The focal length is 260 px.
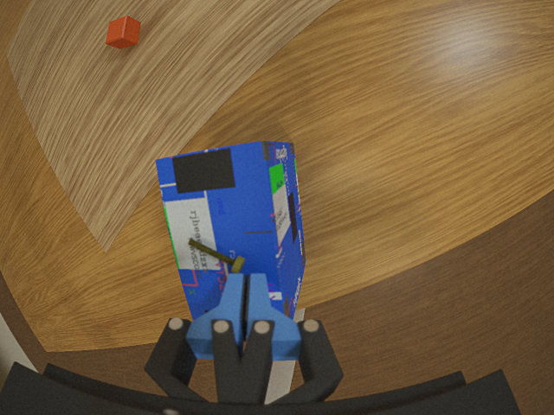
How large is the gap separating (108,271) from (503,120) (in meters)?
0.390

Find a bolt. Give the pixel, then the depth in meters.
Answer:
[219, 255], 0.102 meters

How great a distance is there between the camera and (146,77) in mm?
181

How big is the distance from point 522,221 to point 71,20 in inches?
52.94

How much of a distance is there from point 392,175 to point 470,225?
77mm

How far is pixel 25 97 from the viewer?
0.216m

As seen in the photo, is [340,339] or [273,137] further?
[340,339]

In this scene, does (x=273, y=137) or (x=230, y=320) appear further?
(x=273, y=137)

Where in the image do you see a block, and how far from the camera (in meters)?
(123, 32), 0.154 meters

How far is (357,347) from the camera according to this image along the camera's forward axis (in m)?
0.972

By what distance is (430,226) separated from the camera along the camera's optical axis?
0.554 feet

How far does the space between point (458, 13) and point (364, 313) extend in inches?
39.30

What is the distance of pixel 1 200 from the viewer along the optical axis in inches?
10.97

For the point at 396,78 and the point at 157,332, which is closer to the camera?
the point at 396,78

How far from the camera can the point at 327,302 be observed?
0.945m

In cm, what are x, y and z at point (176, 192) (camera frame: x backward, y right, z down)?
(-10.4, -4.2, -0.6)

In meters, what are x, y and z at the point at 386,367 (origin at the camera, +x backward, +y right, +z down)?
(-0.975, 0.498, 0.730)

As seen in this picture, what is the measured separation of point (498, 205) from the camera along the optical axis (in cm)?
15.4

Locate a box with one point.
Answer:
(235, 220)

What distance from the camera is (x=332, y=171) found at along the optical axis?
174 millimetres
